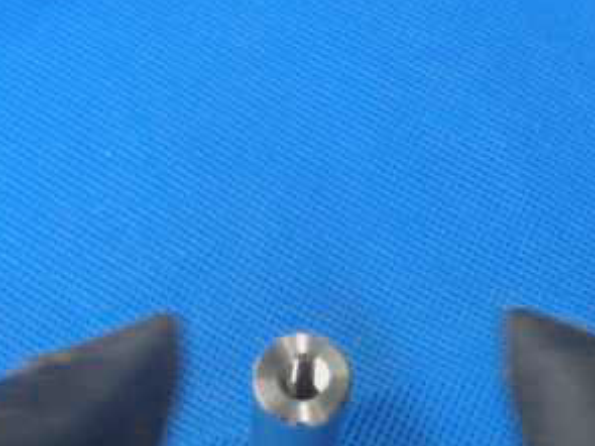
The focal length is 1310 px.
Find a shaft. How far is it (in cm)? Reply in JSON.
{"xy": [297, 434], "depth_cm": 15.4}
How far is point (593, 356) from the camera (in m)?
0.134
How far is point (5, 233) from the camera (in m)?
0.213
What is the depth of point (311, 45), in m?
0.237
